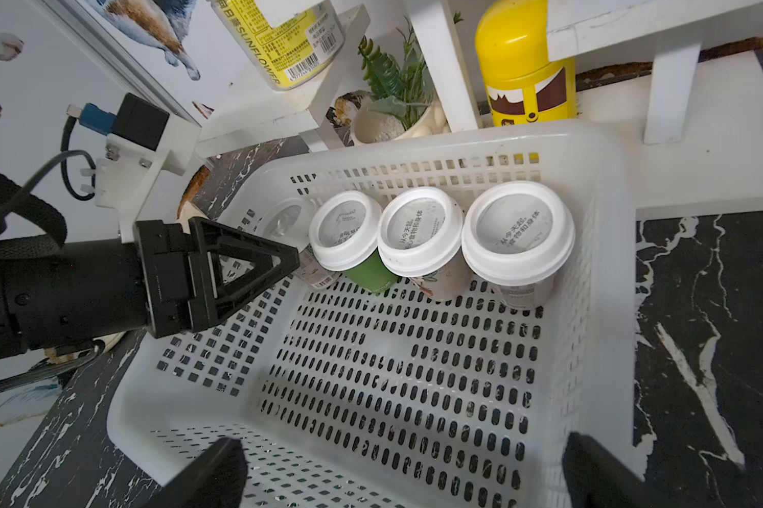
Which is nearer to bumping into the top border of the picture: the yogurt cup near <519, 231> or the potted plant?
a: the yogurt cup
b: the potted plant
b

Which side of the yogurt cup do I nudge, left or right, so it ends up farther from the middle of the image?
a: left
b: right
a

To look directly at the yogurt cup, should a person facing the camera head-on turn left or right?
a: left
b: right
a

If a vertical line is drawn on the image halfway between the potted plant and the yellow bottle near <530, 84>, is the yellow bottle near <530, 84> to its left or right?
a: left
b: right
b

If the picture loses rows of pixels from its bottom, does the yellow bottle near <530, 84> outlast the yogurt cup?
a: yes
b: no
a

